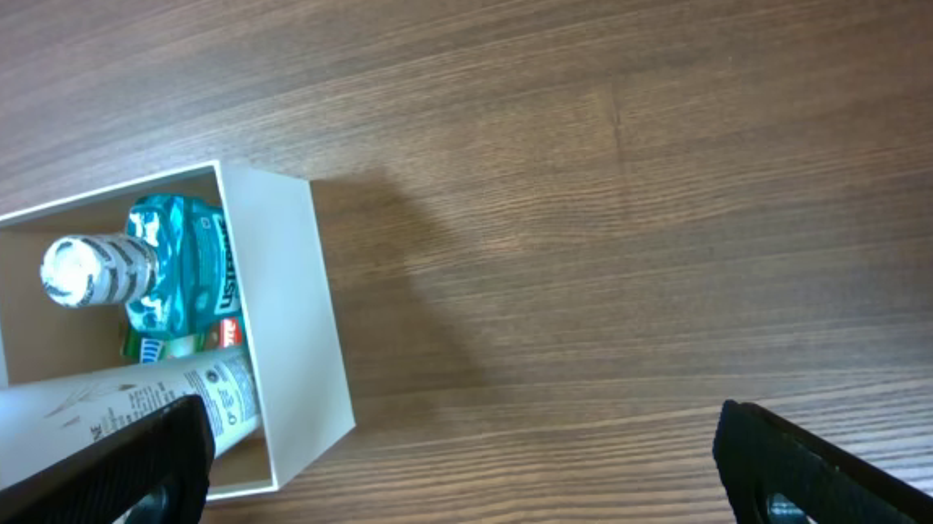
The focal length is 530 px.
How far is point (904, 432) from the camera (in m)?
0.317
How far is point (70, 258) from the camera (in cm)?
22.2
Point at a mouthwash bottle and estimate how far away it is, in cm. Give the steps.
Position in the image: (154, 270)
Edges: (127, 222), (153, 338)
Size in the image = √((153 − 127)² + (338 − 222)²) = 119 px
True size ≈ 6.0 cm
Distance = focal length × true size / size in the image = 530 × 6.0 / 119 = 26.7 cm
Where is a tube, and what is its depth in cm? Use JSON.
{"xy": [36, 420], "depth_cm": 20.5}
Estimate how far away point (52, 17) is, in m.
0.444
